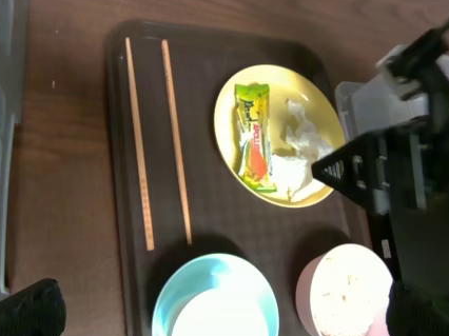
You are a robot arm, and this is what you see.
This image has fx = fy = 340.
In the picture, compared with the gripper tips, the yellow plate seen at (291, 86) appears higher.
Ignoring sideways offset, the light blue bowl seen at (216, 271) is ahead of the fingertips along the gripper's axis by 17.8 cm.
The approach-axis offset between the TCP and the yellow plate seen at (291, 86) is 39.4 cm.
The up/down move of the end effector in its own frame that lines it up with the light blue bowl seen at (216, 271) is 14.5 cm down.
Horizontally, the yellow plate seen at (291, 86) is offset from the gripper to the right.
